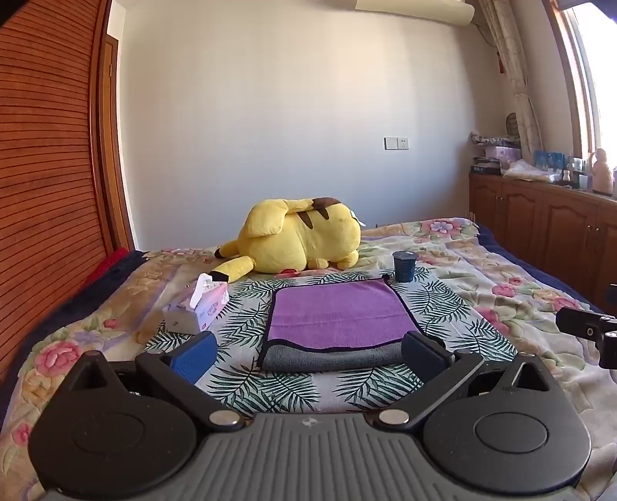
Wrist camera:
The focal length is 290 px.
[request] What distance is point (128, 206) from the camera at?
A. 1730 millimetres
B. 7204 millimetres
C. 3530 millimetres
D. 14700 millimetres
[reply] A
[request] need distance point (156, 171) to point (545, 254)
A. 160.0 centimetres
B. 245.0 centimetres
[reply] B
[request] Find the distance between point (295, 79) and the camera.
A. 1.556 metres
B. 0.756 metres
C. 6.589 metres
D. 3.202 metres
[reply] A
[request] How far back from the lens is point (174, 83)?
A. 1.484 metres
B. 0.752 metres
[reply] A
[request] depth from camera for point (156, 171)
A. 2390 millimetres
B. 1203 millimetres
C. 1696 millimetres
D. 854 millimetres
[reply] C
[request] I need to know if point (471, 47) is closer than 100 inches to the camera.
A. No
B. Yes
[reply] B
